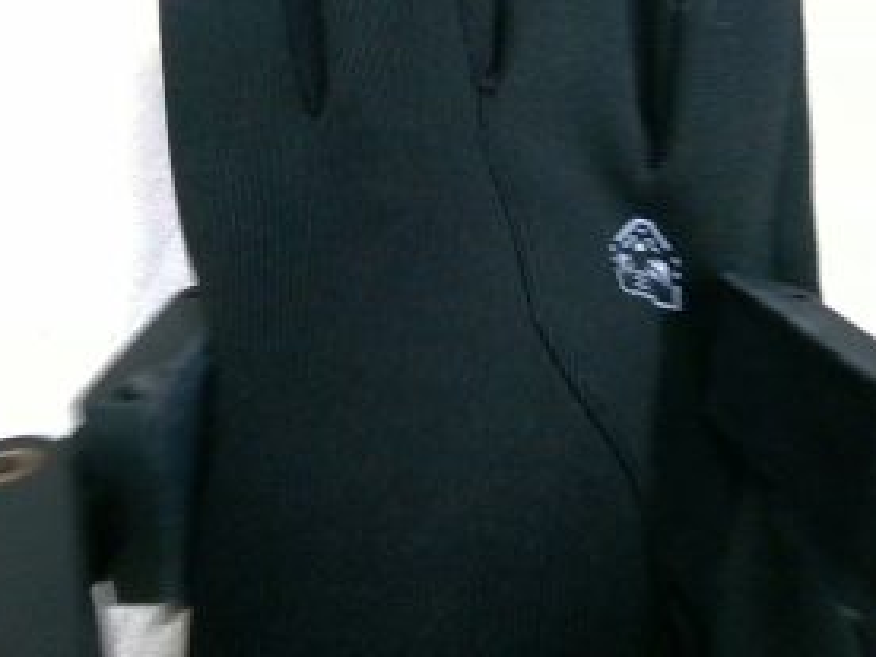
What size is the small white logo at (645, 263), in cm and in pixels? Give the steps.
Actual size ≈ 1.2 cm
Endpoints: (641, 216), (649, 298)
Size in pixels = √((649 - 641)² + (298 - 216)²) = 82 px
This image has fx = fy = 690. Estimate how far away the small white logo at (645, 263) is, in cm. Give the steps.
Depth = focal length · actual size / size in pixels = 690 · 1.2 / 82 = 10.1 cm
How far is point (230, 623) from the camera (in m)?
0.080
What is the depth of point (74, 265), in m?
0.112
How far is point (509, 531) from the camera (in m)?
0.084
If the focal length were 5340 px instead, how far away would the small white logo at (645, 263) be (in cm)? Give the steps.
Depth = focal length · actual size / size in pixels = 5340 · 1.2 / 82 = 78.1 cm
